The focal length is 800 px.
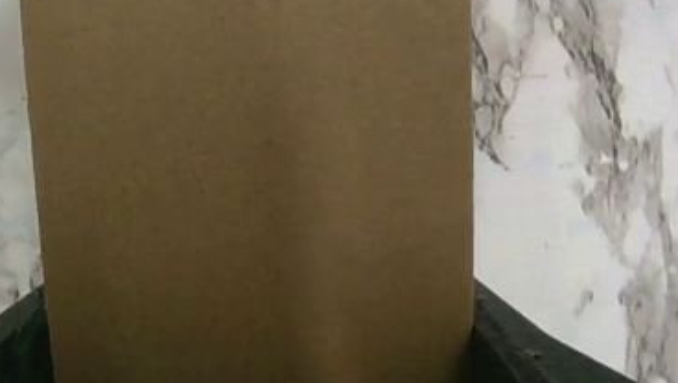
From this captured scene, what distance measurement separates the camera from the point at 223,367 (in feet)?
0.36

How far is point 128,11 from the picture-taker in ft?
0.33

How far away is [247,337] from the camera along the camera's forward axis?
0.11 m

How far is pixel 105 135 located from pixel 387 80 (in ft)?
0.12

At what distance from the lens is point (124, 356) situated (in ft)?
0.35

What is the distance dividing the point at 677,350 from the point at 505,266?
0.10 m

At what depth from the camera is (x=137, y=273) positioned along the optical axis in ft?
0.35

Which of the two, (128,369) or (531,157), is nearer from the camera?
(128,369)

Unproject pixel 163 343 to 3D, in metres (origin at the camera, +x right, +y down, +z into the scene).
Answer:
(-0.024, 0.021, 0.108)

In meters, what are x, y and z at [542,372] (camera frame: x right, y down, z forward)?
(0.023, 0.021, 0.094)

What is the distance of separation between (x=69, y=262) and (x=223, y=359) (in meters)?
0.03

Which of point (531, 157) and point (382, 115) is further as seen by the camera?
point (531, 157)

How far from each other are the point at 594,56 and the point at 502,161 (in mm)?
57

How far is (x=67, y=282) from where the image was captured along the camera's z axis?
0.10m

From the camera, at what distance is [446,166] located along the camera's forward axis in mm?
109

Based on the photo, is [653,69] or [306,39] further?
[653,69]

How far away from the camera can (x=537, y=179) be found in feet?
1.08

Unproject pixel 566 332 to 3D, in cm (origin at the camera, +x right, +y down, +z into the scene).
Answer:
(9.7, 6.0, 34.6)

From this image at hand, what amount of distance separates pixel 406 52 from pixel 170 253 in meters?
0.04

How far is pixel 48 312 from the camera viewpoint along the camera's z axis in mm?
106
